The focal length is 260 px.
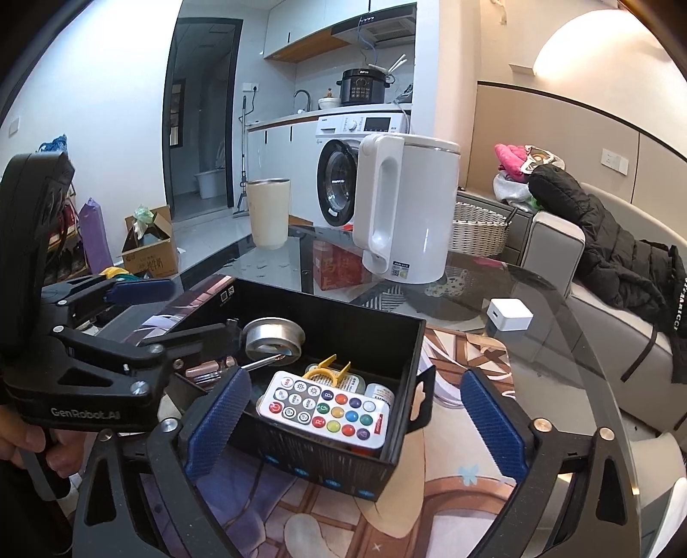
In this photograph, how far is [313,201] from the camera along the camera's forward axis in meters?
1.684

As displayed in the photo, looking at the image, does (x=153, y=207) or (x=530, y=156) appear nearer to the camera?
(x=530, y=156)

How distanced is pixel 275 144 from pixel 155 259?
129.4 centimetres

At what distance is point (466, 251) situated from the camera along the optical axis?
0.889m

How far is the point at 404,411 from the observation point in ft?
0.409

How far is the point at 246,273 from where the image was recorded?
1.302 ft

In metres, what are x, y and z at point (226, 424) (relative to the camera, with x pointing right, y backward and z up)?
(-0.048, -0.082, -0.048)

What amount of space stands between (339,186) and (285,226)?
101.1 centimetres

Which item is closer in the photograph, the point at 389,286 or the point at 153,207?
the point at 389,286

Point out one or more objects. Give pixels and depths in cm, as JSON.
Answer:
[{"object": "yellow clip", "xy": [334, 373], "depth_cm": 20.6}, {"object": "round metal tin", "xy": [273, 337], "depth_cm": 20.0}, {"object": "white remote", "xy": [324, 410], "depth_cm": 16.3}]

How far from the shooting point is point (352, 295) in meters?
0.359

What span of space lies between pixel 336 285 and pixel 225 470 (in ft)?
0.933

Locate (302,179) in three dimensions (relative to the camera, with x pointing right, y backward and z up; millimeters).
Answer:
(-375, -1688, 827)

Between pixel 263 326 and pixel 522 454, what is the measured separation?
0.194 m

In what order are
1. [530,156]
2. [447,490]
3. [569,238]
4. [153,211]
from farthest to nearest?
1. [153,211]
2. [530,156]
3. [569,238]
4. [447,490]

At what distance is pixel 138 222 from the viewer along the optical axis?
3.368 ft

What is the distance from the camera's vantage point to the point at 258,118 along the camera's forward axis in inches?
77.60

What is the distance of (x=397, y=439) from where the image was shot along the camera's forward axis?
0.111 m
